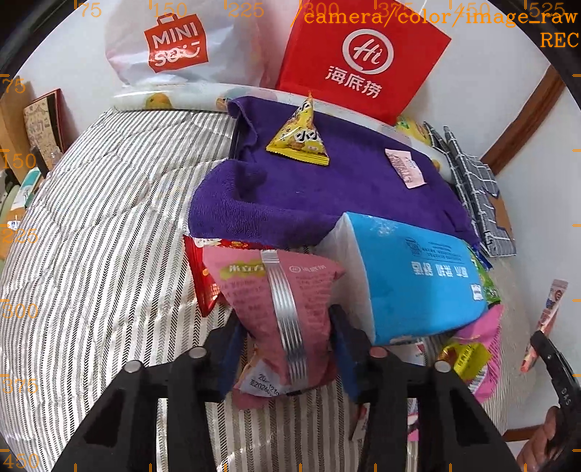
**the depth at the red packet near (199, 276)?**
13.8 cm

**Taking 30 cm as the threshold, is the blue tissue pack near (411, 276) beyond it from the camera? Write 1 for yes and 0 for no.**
0

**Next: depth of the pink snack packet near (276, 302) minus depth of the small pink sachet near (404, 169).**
-21.4 cm

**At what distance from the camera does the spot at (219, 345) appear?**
7.3 cm

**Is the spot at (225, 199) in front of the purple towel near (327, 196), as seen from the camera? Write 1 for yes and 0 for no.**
1

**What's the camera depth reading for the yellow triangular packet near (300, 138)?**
23.0 cm

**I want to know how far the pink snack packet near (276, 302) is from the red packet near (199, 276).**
7.1 cm

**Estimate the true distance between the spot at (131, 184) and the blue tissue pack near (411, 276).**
24.6 cm

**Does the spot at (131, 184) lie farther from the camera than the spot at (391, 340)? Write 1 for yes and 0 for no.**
1

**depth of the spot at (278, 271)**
10.1 cm

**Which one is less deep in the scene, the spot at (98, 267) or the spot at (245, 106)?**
the spot at (98, 267)

